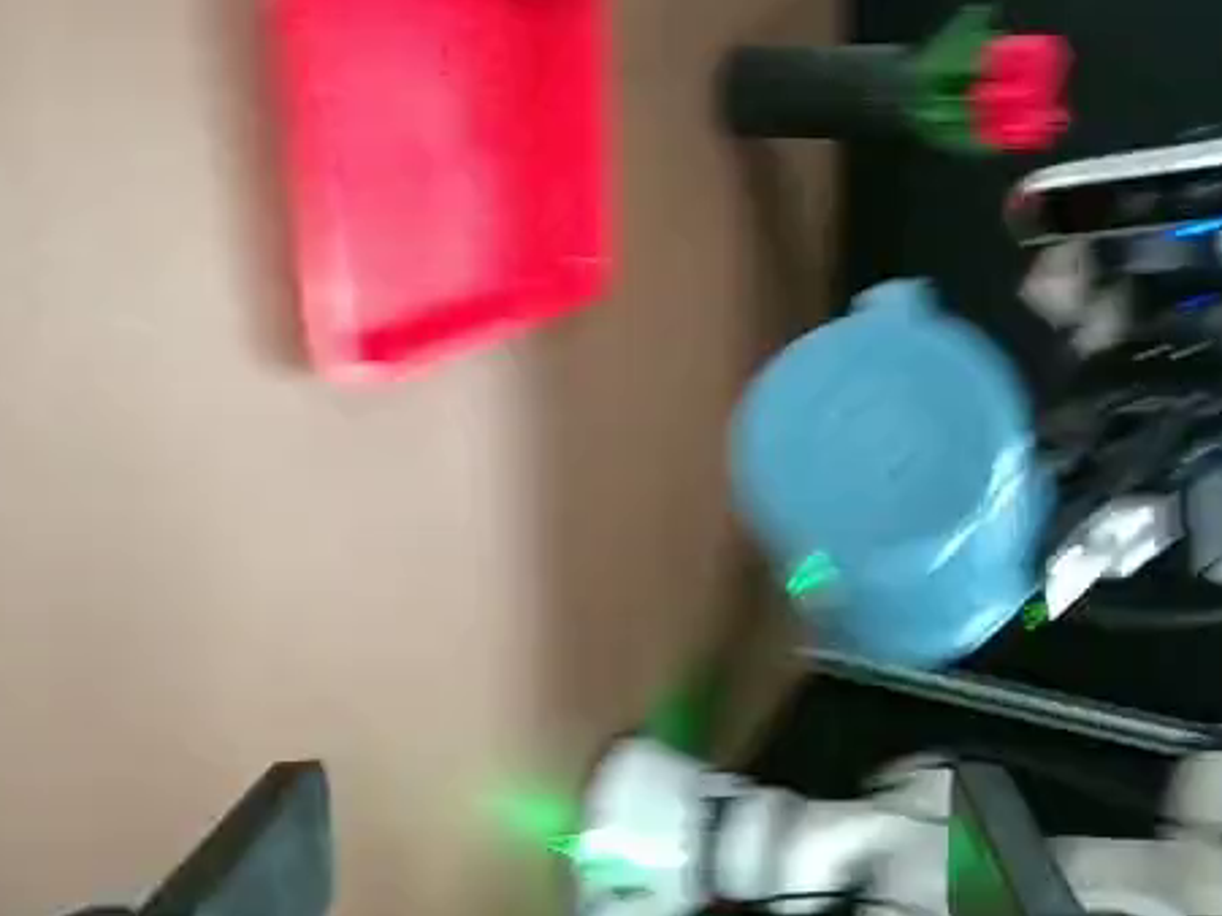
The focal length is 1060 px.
[request] Judging by the image, which way, down or up, should the red tray at (x=443, y=60) go to reach the light blue cup?
[reply] down
[request] Assess: is the light blue cup too wide for a finger spread of 7cm? Yes or no?
[reply] Yes
[request] Taking the light blue cup as reference, does the red tray at (x=443, y=60) lie to the right or left of it in the picture?
[reply] left
